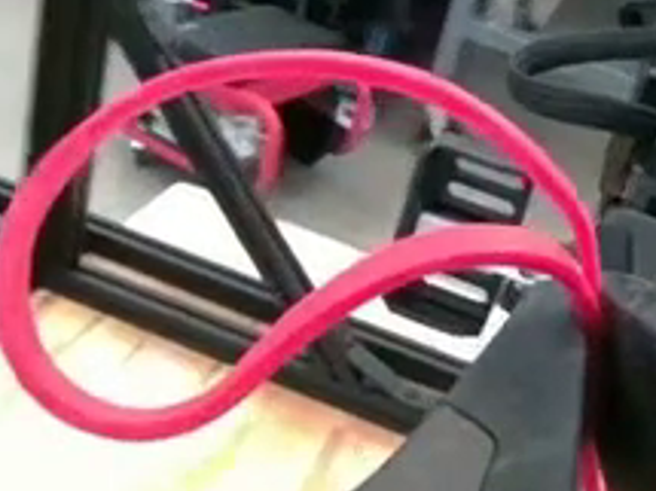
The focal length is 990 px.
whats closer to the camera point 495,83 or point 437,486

The nearer to the camera, of point 495,83 and point 437,486, is point 437,486.

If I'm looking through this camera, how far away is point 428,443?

The camera's distance to point 428,443 comes out to 0.071 m.

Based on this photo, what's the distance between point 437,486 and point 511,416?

Measured in 3D, the distance from point 437,486 to point 511,416 is 0.011 m.

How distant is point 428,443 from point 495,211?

Measured in 3D, the distance from point 495,211 to point 428,443 is 0.229 m.

